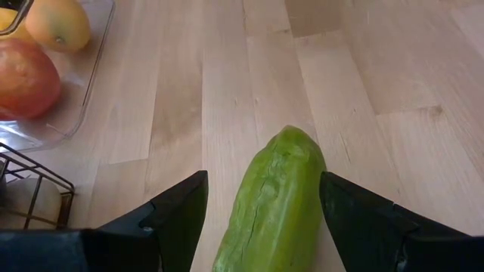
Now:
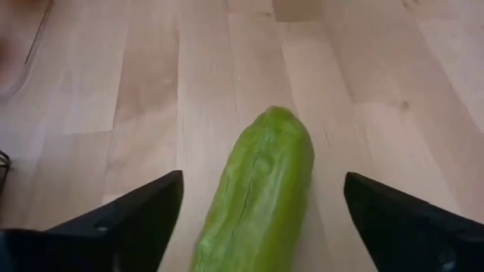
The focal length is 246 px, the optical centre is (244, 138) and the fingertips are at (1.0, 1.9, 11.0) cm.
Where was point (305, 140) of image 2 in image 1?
[315, 161]
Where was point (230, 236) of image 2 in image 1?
[239, 258]
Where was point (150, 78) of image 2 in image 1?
[179, 107]
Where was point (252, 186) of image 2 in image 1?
[259, 210]
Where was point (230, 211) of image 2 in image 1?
[240, 233]
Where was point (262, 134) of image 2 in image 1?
[271, 159]
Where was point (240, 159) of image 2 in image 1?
[249, 184]
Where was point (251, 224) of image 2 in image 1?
[257, 247]
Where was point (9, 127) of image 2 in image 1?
[72, 160]
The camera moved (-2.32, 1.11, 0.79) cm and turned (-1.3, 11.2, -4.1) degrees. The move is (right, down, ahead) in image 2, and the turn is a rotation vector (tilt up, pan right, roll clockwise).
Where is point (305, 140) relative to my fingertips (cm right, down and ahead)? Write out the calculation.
Match in image 1: (315, 161)
Lens distortion: small
Without the rotation = (315, 161) rotated by (1.3, -11.2, 4.1) degrees = (263, 158)
Disparity in x = 263 − 305 = -42 px
Pixels from centre = 263 − 244 = 19 px
Depth = (focal length × move right − pixels from centre × move ahead) / disparity = (246 × (-2.32) − 19 × 0.79) / (-42) = (-570.72 − 15.01) / (-42) = -585.73 / (-42) = 13.9 cm
Right of the camera = (x − centre x) × depth / focal length = (305 − 244) × 13.9 / 246 = 3.4 cm
Down from the camera = (y − centre y) × depth / focal length = (140 − 138) × 13.9 / 246 = 0.1 cm
Offset = (right, down, depth) − fingertips = (3.4, 0.1, 13.9) − (1.0, 1.9, 11.0) = (2.4, -1.8, 2.9) cm
If I closed now, would that point be between the fingertips? no
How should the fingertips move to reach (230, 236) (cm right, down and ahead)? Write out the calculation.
Match in image 1: (239, 258)
Lens distortion: small
Without the rotation = (239, 258) rotated by (1.3, -11.2, 4.1) degrees = (182, 252)
Disparity in x = 182 − 230 = -48 px
Pixels from centre = 182 − 244 = -62 px
Depth = (focal length × move right − pixels from centre × move ahead) / disparity = (246 × (-2.32) − (-62) × 0.79) / (-48) = (-570.72 − (-48.98)) / (-48) = -521.74 / (-48) = 10.9 cm
Right of the camera = (x − centre x) × depth / focal length = (230 − 244) × 10.9 / 246 = -0.6 cm
Down from the camera = (y − centre y) × depth / focal length = (236 − 138) × 10.9 / 246 = 4.3 cm
Offset = (right, down, depth) − fingertips = (-0.6, 4.3, 10.9) − (1.0, 1.9, 11.0) = (-1.6, 2.4, -0.1) cm
If I closed now, would that point be between the fingertips? no
